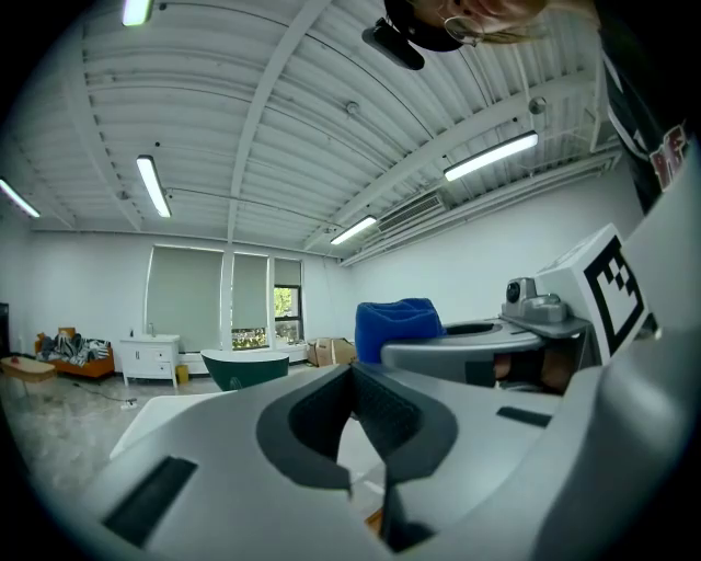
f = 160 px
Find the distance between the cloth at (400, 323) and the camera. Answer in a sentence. The picture puts the cloth at (400, 323) at a depth of 0.11 m.
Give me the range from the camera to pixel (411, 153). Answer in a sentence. The range from the camera to pixel (411, 153) is 1.71 m.
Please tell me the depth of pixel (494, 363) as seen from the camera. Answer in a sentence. Measured from the camera, pixel (494, 363) is 0.07 m away.
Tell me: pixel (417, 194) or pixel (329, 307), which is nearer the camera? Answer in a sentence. Comparing how far pixel (417, 194) and pixel (329, 307) are from the camera, the nearer is pixel (417, 194).
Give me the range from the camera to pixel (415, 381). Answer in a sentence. The camera is separated from pixel (415, 381) by 0.07 m.
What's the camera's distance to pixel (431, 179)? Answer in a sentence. In this image, the depth of pixel (431, 179) is roughly 2.16 m.
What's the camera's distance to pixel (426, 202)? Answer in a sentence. The distance between the lens and pixel (426, 202) is 2.48 m.
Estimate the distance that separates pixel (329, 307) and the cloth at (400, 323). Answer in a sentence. Between pixel (329, 307) and the cloth at (400, 323), the distance is 4.46 m.
